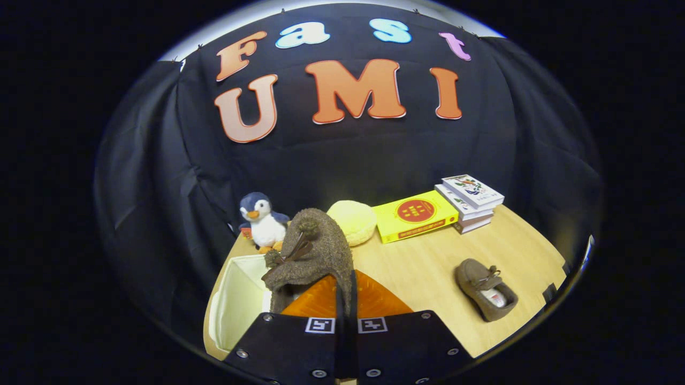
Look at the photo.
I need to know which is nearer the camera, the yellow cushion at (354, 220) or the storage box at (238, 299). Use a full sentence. Comparing the yellow cushion at (354, 220) with the storage box at (238, 299), the nearer to the camera is the storage box.
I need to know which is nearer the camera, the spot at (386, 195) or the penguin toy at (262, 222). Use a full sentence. Comparing the spot at (386, 195) with the penguin toy at (262, 222), the nearer to the camera is the penguin toy at (262, 222).
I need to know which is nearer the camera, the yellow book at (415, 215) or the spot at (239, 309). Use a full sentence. Comparing the yellow book at (415, 215) with the spot at (239, 309), the nearer to the camera is the spot at (239, 309).
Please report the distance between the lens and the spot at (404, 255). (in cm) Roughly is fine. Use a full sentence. The spot at (404, 255) lies at roughly 46 cm from the camera.
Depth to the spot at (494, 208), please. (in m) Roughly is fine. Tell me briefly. The spot at (494, 208) is at a depth of 0.56 m.
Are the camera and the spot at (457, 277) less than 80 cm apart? Yes
